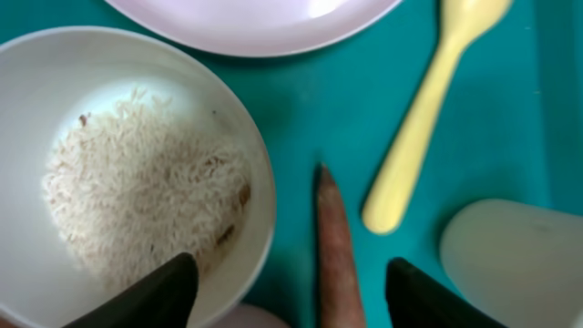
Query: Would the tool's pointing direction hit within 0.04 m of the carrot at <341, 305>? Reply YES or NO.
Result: NO
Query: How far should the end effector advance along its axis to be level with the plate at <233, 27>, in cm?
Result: Still 7.9 cm.
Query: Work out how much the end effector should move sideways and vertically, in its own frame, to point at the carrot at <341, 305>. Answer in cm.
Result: You'd move 2.6 cm right and 6.2 cm down.
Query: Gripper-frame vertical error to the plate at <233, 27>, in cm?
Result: Go 6.9 cm up.
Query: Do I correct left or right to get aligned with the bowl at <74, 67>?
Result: The answer is left.
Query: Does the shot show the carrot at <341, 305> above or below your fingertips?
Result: In the shot, the carrot at <341, 305> is below the fingertips.
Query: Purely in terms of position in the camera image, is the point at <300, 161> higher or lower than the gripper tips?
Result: The point at <300, 161> is higher in the camera image.
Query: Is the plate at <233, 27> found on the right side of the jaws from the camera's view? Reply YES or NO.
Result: NO
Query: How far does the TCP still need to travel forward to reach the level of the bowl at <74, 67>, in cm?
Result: I'd say 4.5 cm.
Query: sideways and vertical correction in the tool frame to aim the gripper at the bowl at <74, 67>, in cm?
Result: It's 8.2 cm left and 5.6 cm up.
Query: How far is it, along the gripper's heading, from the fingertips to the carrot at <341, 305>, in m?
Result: 0.036 m forward.
